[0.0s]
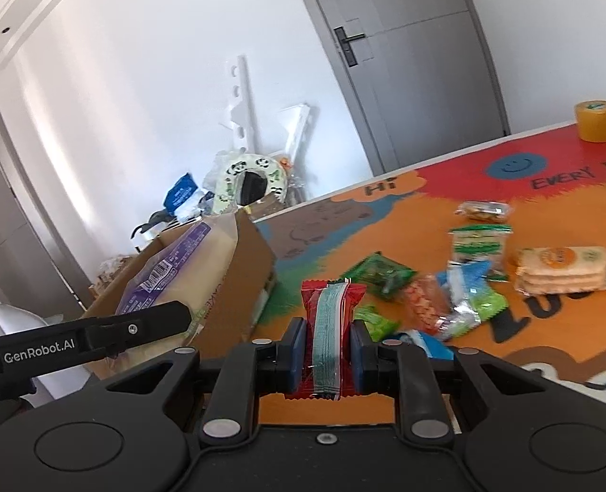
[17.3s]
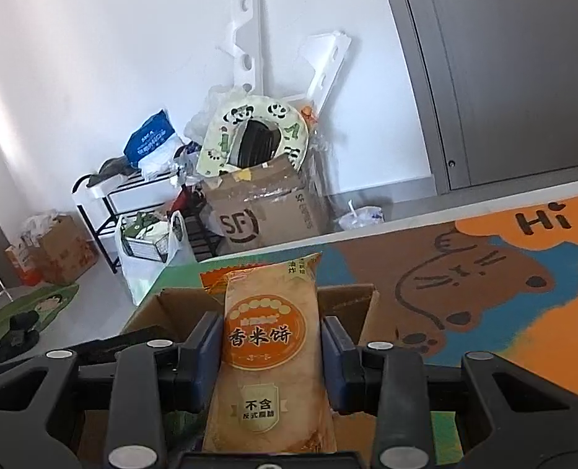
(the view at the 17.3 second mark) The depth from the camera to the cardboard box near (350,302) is 24.6cm.
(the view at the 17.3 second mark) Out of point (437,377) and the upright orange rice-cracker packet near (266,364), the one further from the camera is the upright orange rice-cracker packet near (266,364).
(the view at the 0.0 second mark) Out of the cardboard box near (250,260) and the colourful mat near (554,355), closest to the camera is the colourful mat.
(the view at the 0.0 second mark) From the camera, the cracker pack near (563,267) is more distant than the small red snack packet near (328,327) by 9.0cm.
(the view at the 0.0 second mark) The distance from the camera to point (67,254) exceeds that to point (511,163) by 192.2cm.
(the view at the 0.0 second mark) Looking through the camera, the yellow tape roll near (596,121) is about 36.1cm away.
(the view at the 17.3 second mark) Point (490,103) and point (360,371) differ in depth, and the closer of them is point (360,371).
